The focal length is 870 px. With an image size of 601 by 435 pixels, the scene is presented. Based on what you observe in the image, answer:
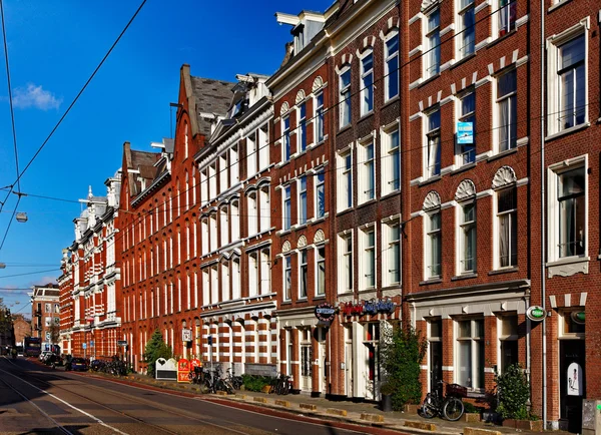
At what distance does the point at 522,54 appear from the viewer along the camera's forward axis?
24578 millimetres

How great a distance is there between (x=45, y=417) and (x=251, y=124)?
24528 millimetres

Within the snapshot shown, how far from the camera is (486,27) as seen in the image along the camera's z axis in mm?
26281

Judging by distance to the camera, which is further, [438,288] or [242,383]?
[242,383]

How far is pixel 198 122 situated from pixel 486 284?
121 feet

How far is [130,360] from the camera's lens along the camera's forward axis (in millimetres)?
78250

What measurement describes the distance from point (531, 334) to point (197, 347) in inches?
1435

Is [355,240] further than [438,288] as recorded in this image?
Yes

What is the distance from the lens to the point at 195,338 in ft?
189

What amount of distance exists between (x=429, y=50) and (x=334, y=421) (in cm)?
1278

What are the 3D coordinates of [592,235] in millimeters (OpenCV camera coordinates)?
(7294, 438, 21828)

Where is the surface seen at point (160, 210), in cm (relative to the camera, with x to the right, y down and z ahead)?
(-1089, -51, 6812)

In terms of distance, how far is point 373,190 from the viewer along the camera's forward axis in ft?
110

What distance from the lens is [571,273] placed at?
22.4 metres

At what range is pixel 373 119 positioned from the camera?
1313 inches

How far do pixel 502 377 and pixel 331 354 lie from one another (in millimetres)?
13261

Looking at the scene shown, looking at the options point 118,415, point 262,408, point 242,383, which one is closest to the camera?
point 118,415

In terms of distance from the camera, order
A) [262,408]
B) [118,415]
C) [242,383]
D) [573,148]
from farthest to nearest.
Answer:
1. [242,383]
2. [262,408]
3. [118,415]
4. [573,148]

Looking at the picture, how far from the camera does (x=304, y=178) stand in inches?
1585

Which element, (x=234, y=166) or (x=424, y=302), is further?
(x=234, y=166)

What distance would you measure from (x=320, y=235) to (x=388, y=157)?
6828 millimetres

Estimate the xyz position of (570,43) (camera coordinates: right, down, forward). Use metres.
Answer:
(7.11, -4.58, 23.02)

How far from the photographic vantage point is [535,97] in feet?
78.1
